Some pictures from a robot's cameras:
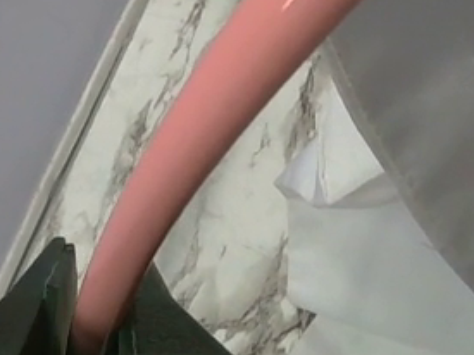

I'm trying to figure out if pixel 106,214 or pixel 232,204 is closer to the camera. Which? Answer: Pixel 232,204.
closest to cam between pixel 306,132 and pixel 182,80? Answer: Pixel 306,132.
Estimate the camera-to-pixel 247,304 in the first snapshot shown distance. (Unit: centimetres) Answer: Approx. 47.1 centimetres.
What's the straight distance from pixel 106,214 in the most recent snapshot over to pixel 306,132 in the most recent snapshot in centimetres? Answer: Approx. 21.3 centimetres.
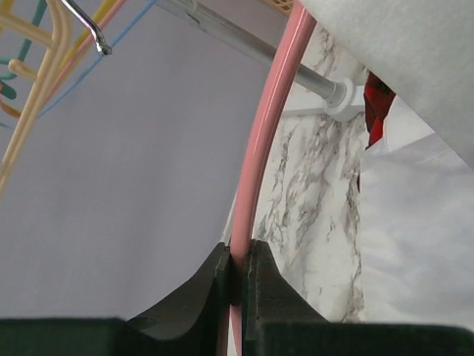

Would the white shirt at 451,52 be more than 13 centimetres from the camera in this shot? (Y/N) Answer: N.
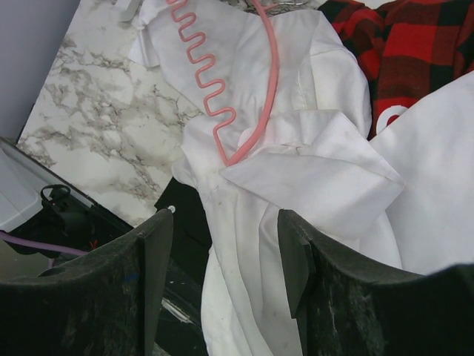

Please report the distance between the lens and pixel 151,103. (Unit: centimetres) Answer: Approx. 47.7 centimetres.
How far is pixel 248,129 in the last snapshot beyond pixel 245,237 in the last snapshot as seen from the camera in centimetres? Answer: Approx. 12.9 centimetres.
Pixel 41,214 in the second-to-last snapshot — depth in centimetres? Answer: Approx. 56.7 centimetres.
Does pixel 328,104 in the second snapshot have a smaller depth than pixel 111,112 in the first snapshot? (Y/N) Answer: Y.
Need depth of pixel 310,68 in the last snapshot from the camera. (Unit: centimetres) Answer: Approx. 26.8 centimetres.
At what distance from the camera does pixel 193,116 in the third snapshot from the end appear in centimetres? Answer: Approx. 7.5 centimetres.
